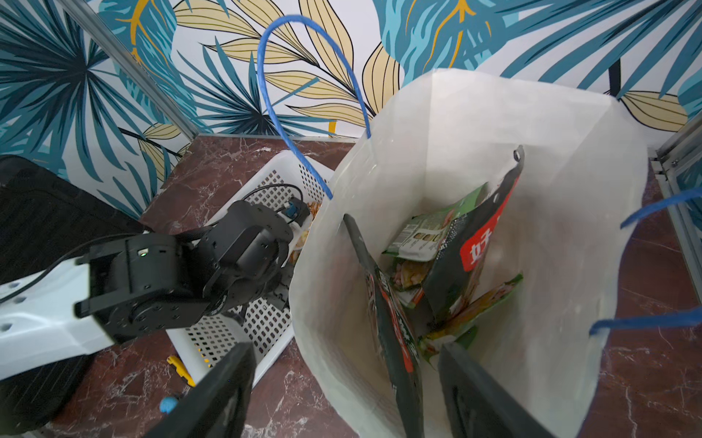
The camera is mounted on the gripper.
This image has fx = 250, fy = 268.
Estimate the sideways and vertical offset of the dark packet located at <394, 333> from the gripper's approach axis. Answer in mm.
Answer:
36 millimeters right, 65 millimeters down
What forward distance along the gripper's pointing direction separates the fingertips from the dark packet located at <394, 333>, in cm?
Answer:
6.4 centimeters
